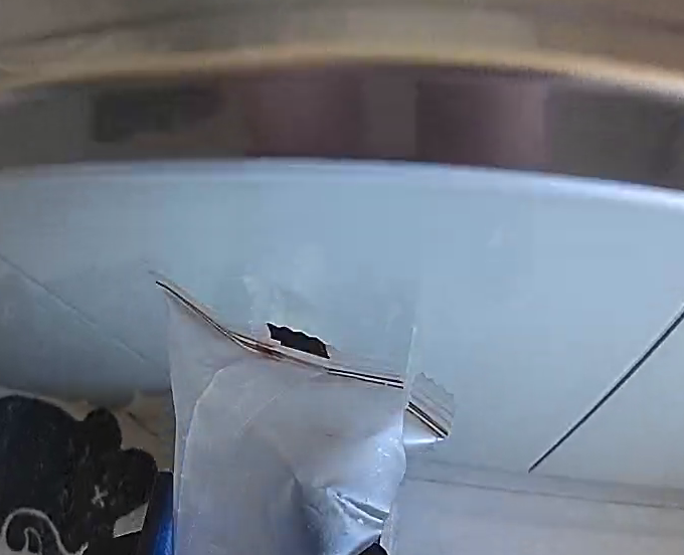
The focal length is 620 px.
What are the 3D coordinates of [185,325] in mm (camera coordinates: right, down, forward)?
(-31, 10, 122)

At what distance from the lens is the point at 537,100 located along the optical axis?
0.127 metres

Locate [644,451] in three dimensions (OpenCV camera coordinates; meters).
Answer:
(0.316, 0.166, 0.562)

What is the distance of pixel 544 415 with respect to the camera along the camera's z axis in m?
0.478

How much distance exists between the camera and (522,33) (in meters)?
0.127

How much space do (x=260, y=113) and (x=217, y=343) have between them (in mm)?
60

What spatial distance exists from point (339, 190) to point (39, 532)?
0.958 m

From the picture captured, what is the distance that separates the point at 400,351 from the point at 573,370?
11.0 cm

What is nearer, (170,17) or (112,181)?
(170,17)

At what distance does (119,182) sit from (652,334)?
0.260 m

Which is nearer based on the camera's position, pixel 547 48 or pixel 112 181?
pixel 547 48

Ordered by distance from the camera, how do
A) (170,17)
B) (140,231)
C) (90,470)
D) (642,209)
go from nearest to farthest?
(170,17)
(642,209)
(140,231)
(90,470)

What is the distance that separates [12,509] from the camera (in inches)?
36.08

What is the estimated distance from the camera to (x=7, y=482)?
93.8 cm

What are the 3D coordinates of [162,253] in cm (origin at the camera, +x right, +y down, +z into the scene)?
(-8.7, -1.2, 29.4)

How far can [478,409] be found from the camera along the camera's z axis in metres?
0.494

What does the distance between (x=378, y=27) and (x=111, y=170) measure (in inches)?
5.22

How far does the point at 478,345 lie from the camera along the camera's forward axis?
346 mm

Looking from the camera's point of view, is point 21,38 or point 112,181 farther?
point 112,181

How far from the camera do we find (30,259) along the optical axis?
333 millimetres

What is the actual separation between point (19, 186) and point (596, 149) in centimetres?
22.7

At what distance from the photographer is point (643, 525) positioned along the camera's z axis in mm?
767

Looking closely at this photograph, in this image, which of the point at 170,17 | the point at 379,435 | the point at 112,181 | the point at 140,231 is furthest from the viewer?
the point at 140,231
